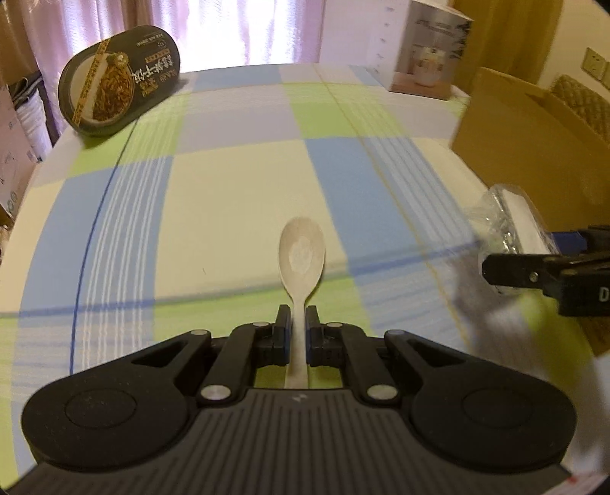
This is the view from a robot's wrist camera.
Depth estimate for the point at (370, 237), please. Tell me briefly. That's 23.3 cm.
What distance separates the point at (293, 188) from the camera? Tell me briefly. Close to 26.0 cm.
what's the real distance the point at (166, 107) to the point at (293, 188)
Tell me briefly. Looks like 25.4 cm.
